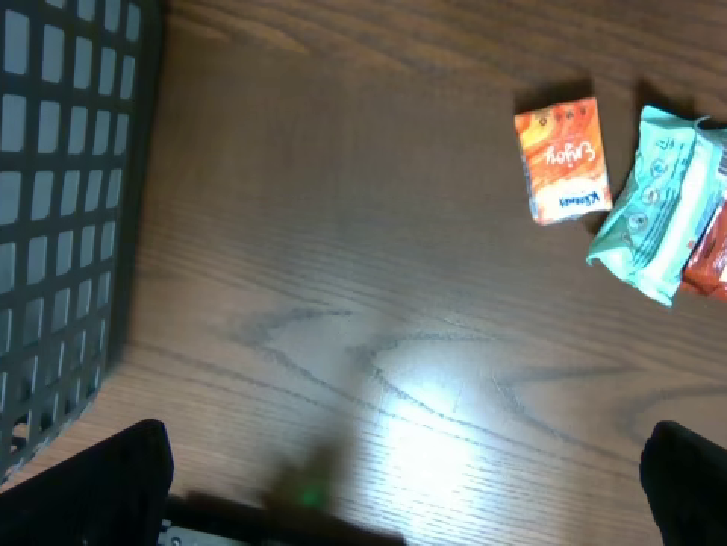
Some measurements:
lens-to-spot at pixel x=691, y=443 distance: 7.7 cm
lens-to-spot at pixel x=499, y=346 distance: 37.2 cm
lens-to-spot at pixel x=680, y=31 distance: 31.0 cm
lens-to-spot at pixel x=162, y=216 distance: 40.0 cm
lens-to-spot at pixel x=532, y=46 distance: 32.9 cm
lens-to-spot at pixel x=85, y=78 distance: 28.8 cm
